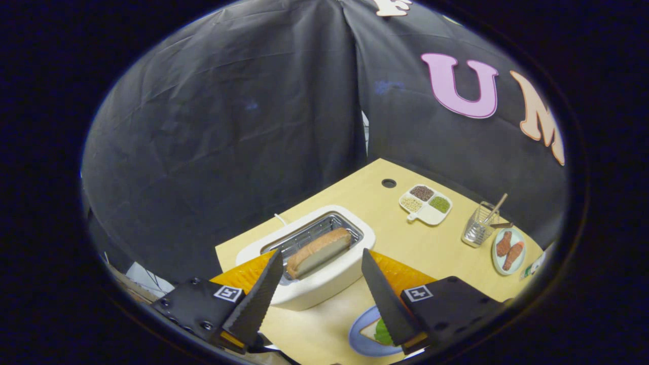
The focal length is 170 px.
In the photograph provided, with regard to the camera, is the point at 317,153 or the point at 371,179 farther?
the point at 317,153

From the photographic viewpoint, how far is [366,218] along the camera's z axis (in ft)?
1.502

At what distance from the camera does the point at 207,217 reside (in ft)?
1.937

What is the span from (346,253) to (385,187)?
1.376ft

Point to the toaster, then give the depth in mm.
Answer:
(309, 263), 167 mm

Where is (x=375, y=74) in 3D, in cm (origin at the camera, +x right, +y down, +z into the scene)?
(20.7, -58.8, 55.4)

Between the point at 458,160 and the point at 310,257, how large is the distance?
0.664 m

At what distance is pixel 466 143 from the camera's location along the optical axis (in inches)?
17.32

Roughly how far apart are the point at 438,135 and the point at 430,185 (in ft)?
0.779

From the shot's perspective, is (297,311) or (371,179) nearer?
(297,311)

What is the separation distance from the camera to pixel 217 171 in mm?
546

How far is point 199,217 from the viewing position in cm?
56.7

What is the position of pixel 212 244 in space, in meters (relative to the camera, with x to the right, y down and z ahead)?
(-0.597, 0.325, 0.648)

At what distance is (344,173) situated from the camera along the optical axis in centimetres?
88.3

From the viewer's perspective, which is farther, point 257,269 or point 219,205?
point 219,205

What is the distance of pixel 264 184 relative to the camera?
68.7 cm

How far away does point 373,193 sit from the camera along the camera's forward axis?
54.1 centimetres

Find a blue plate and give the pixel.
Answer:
[357,338]

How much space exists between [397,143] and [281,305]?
775 millimetres
